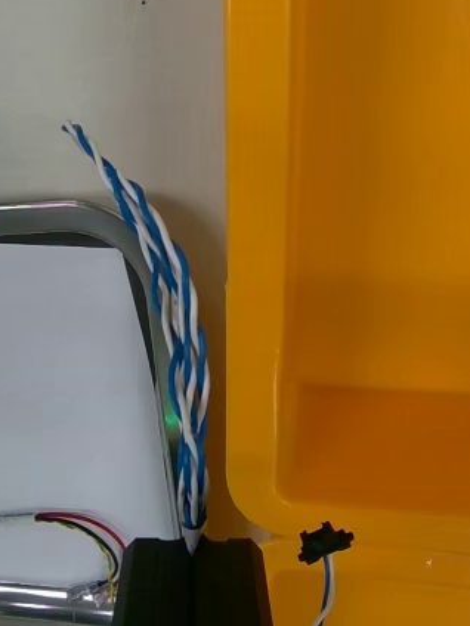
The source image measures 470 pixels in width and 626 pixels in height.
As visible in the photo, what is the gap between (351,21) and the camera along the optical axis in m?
0.191

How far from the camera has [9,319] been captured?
252 millimetres

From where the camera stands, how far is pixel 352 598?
1.013 ft

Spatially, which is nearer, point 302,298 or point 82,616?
point 302,298

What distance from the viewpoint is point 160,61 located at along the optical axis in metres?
0.203

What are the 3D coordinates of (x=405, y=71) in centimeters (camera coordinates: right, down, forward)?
(5.8, -8.2, 19.7)

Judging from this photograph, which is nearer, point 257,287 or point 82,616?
point 257,287

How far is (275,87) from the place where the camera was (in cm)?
14.0

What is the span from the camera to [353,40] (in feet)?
0.637

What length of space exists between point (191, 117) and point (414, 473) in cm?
15.0

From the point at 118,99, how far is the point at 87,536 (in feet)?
0.726

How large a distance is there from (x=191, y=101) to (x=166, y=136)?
16 millimetres

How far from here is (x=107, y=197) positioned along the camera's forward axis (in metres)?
0.228

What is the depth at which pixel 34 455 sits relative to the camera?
0.286m

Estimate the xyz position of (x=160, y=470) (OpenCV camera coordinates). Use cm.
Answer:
(-3.6, 7.4, 28.1)

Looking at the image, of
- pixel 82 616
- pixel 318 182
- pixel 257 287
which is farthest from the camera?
pixel 82 616

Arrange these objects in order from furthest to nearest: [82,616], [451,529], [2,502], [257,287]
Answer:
[82,616], [2,502], [451,529], [257,287]

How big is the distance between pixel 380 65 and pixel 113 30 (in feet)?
0.311

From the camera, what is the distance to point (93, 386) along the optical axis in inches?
10.36

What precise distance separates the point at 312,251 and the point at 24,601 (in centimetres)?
26.0

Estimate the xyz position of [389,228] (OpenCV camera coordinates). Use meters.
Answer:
(0.058, -0.032, 0.221)

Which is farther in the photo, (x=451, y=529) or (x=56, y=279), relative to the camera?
(x=56, y=279)

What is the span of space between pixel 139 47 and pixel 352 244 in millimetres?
107
